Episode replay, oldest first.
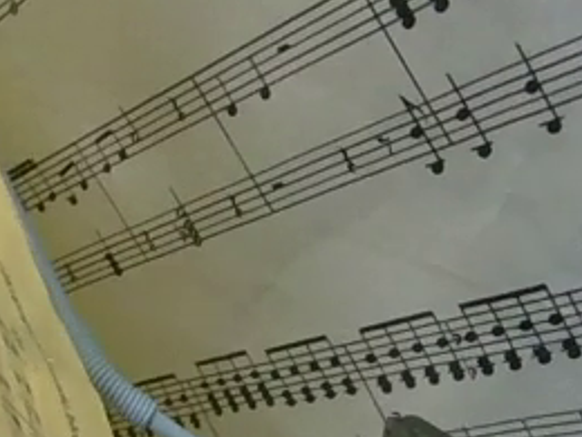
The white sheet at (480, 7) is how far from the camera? 0.129 metres
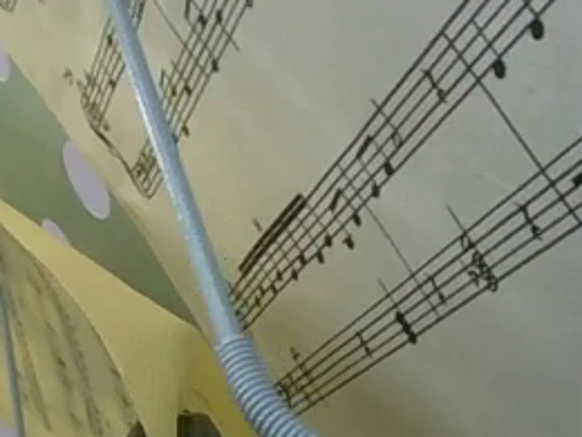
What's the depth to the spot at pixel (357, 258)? 0.149 metres
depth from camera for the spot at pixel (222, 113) 0.162 metres
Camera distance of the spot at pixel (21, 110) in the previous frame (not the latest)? 0.182 metres
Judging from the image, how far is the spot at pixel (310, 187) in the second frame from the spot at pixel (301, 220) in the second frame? 0.008 metres
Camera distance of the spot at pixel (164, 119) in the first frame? 0.164 metres
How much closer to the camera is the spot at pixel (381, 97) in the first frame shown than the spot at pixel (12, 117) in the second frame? 0.085 metres
